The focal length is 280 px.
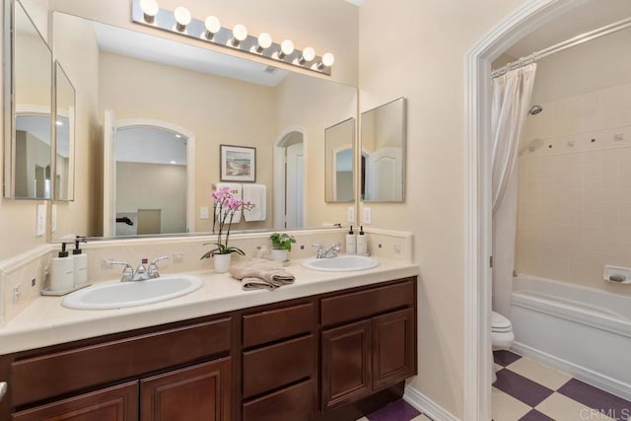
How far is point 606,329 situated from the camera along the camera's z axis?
193 centimetres

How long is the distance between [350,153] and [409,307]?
1237 millimetres

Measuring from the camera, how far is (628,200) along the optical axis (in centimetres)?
225

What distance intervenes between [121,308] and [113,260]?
0.54 m

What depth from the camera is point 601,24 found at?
7.41 feet

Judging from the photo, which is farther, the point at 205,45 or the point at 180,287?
the point at 205,45

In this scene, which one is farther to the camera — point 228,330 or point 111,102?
point 111,102

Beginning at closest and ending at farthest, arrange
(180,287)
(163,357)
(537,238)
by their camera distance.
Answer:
(163,357) < (180,287) < (537,238)

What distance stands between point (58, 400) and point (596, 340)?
301cm

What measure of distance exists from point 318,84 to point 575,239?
266 cm

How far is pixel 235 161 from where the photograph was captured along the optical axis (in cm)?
185

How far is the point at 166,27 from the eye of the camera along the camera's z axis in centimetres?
163

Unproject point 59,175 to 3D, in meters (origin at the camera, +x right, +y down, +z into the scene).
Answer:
(-1.18, -0.16, 1.30)

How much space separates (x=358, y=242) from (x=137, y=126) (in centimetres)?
159

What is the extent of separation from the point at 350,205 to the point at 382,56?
1137mm

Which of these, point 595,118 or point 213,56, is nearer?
point 213,56

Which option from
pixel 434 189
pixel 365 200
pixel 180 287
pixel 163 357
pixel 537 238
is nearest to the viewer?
pixel 163 357

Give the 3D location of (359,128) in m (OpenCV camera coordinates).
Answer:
(0.36, -0.67, 2.30)

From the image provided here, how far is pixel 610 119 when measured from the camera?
7.69 feet

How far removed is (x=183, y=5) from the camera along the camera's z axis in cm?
168

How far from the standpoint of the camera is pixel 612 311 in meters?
2.29

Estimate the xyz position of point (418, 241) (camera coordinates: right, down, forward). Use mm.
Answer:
(660, 196, 1810)

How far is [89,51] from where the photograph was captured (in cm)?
147
